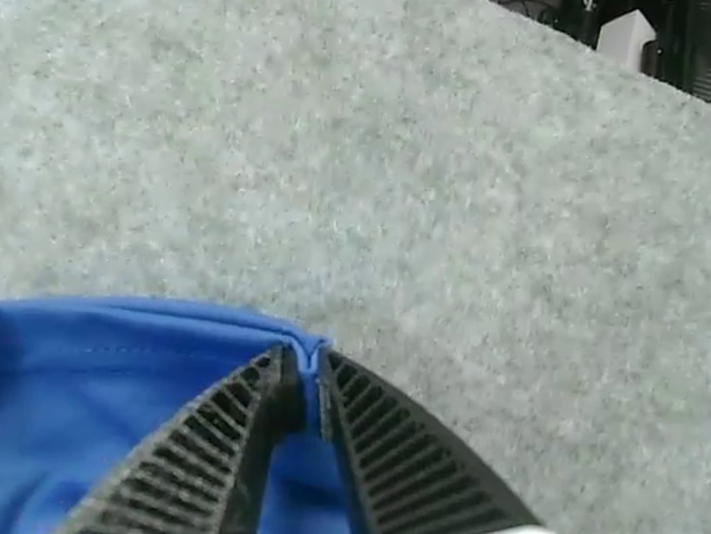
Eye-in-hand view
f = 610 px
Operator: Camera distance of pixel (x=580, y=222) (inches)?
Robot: 7.8
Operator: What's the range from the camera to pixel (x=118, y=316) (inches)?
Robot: 5.6
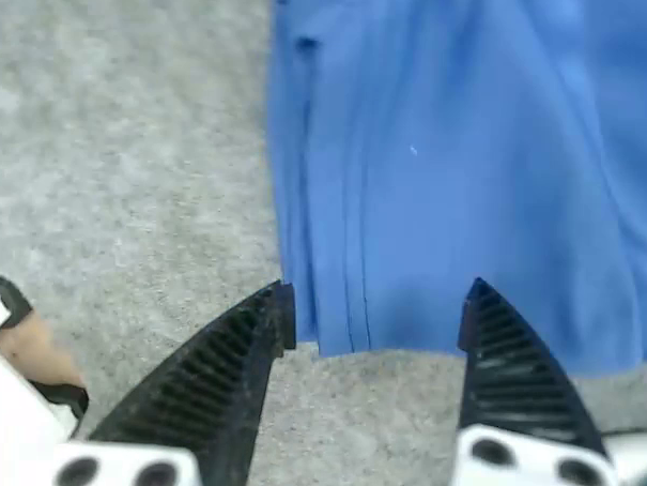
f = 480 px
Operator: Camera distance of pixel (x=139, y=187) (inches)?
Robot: 5.8
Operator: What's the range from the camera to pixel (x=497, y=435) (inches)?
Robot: 3.1
